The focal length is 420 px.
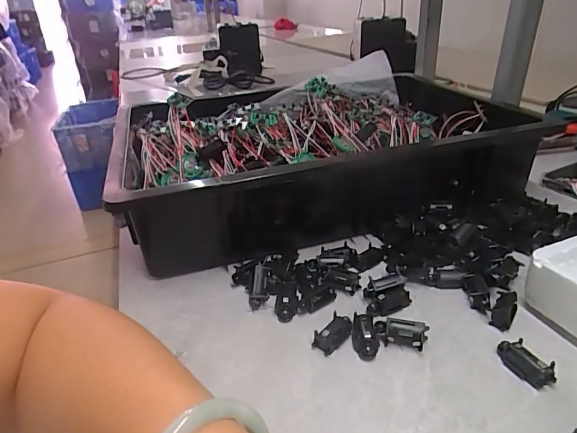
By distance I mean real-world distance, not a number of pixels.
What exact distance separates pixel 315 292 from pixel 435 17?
2.073 ft

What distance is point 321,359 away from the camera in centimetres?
29.2

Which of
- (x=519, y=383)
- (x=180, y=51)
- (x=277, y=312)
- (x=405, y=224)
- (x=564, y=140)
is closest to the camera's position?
(x=519, y=383)

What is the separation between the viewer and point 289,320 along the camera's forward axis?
1.074ft

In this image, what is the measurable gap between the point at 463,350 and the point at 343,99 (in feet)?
1.314

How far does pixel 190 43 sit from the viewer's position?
232.6 cm

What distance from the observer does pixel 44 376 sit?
0.664 feet

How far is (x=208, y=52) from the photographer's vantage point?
1434 millimetres

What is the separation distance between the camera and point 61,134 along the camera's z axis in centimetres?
233.9

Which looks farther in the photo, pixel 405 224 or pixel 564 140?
pixel 564 140

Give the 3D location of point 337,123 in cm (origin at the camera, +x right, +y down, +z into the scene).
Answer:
(6.2, -11.5, 52.5)

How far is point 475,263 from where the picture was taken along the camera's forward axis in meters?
0.353

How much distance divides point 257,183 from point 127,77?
1.328 metres

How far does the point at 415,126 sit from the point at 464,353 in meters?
0.326

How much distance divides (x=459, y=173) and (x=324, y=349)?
0.228m

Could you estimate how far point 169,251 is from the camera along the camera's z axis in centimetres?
38.1

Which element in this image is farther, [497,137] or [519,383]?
[497,137]

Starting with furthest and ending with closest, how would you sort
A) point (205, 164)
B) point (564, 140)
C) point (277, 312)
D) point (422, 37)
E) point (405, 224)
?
point (422, 37) → point (564, 140) → point (205, 164) → point (405, 224) → point (277, 312)

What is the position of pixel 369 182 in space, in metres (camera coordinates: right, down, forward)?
(0.074, -0.031, 0.387)

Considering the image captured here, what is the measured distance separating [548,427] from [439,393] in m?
0.059

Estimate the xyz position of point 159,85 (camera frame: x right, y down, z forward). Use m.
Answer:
(-0.427, -0.434, 1.394)

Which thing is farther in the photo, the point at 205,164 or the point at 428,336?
the point at 205,164

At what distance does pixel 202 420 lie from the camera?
16.8 cm
